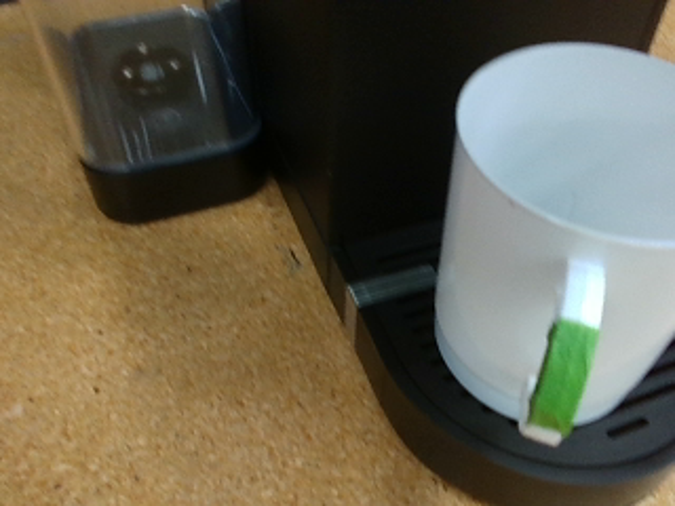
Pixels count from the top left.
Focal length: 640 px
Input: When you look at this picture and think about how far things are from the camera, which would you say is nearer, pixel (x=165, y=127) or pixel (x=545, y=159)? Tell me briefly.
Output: Should be pixel (x=545, y=159).
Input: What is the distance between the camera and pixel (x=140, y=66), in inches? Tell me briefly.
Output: Maybe 9.5 in.
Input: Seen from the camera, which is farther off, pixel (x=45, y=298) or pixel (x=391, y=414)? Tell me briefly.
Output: Pixel (x=45, y=298) is farther.
